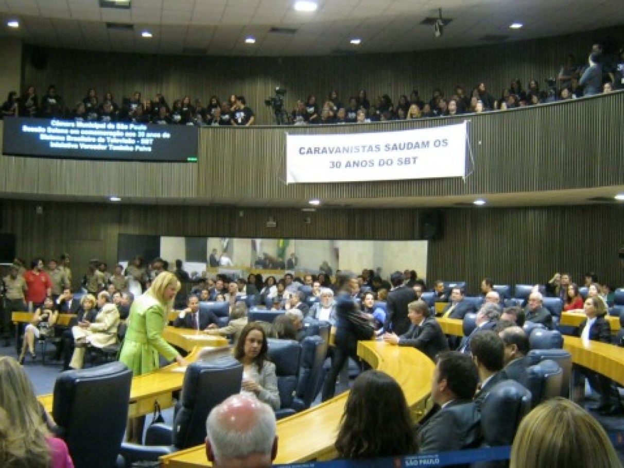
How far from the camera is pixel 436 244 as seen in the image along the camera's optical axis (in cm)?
1919

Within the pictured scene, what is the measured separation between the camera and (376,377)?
3.38 metres

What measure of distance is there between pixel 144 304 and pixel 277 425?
2169 mm

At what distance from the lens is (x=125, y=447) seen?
4.55 meters

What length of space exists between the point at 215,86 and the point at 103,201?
4278 mm

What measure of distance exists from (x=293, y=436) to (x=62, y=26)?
1602 cm

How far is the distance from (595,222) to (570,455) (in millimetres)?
15904

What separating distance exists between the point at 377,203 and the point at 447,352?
14145 mm

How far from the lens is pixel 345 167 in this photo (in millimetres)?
15898

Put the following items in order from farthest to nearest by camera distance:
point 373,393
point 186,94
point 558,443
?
point 186,94 > point 373,393 > point 558,443

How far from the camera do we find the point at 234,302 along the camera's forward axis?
1423cm

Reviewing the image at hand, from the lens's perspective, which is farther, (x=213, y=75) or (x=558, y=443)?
(x=213, y=75)

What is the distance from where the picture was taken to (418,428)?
432 cm

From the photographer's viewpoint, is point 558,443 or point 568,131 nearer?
point 558,443

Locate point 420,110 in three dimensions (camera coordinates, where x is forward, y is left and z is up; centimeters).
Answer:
(1686, -237, 268)

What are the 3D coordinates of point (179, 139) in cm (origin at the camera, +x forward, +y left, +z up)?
(1667, 285, 204)

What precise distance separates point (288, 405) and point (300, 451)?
256 centimetres

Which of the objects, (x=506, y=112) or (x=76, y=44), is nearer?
(x=506, y=112)

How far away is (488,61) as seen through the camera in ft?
62.5

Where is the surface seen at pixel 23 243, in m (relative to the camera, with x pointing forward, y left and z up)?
(19.25, 7.17, -0.23)

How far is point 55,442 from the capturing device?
2842 millimetres

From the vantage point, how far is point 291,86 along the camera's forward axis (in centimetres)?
2056

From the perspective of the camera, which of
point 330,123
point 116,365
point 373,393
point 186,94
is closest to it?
point 373,393
